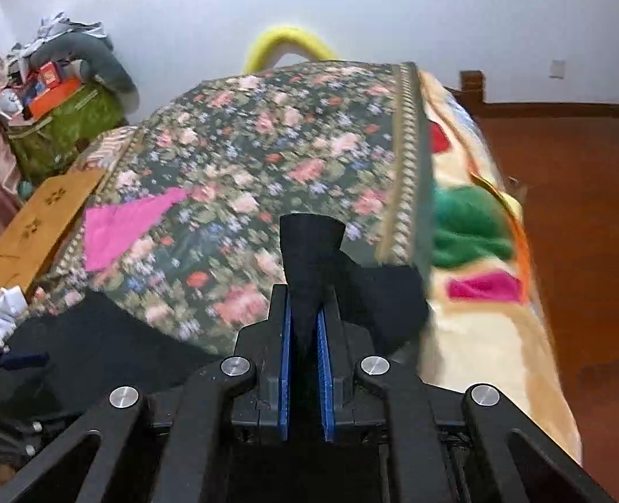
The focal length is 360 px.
Q1. How far away from the viewer does the plush blanket at <476, 244> sit in metres? A rough figure will do. Use a full sentence.
A1. Seen from the camera, the plush blanket at <476, 244> lies at a depth of 0.37 m.

Q2. Can you tell how far the pants at <312, 250> is from the camera in metres? A rough figure will do. Tell me briefly.
A2. The depth at the pants at <312, 250> is 0.13 m.

Q3. Depth of the cardboard box at <38, 226> from the viewer in metres? A rough figure will do. Use a full sentence.
A3. The z-distance from the camera to the cardboard box at <38, 226> is 0.78 m.

Q4. What's the camera's distance to the spot at pixel <195, 349> in metres? A rough figure will do. Use a full sentence.
A4. Looking through the camera, the spot at pixel <195, 349> is about 0.34 m away.

Q5. Tell me if the spot at pixel <406, 384> is beyond 0.047 m from the camera.
A5. yes

Q6. distance the plush blanket at <476, 244> and the pants at <312, 250>
Use metres. A rough figure will do. Use a full sentence.
A6. The Euclidean distance from the plush blanket at <476, 244> to the pants at <312, 250> measures 0.31 m.

Q7. From the camera's point of view, is the spot at pixel <527, 34> or the spot at pixel <260, 288> farther away? Use a full sentence.
A7. In this photo, of the spot at pixel <260, 288> and the spot at pixel <527, 34>, the more distant one is the spot at pixel <527, 34>.

Q8. The spot at pixel <527, 34> and the cardboard box at <38, 226>: distance in metres? A rough figure will do. Use a full sentence.
A8. The distance of the spot at pixel <527, 34> from the cardboard box at <38, 226> is about 1.97 m.

